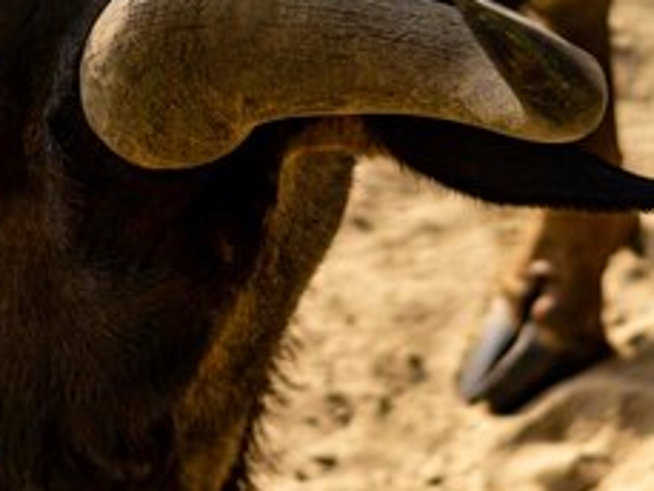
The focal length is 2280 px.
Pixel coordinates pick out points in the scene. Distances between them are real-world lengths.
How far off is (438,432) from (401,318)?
1.29 feet

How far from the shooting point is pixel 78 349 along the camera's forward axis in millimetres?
3110

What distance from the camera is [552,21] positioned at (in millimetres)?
5118

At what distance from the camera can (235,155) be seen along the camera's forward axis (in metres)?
3.13

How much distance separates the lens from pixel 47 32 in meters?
3.07

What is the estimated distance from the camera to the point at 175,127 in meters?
2.93

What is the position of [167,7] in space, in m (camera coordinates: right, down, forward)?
(-0.20, -0.30, 2.87)

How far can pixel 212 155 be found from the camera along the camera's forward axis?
3012 millimetres

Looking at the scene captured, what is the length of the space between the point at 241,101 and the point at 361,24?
0.20m

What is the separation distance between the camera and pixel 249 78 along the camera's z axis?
2919 millimetres

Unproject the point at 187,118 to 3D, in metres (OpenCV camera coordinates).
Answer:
(-0.18, -0.16, 2.93)

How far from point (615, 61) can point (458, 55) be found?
3.32 meters

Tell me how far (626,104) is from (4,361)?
3.03 metres

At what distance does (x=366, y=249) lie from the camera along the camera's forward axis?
18.2 ft

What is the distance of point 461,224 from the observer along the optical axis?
5.63 metres

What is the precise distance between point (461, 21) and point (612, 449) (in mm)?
2222

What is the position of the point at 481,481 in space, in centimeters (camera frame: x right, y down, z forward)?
(33, 50, 489)

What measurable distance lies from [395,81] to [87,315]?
1.83ft
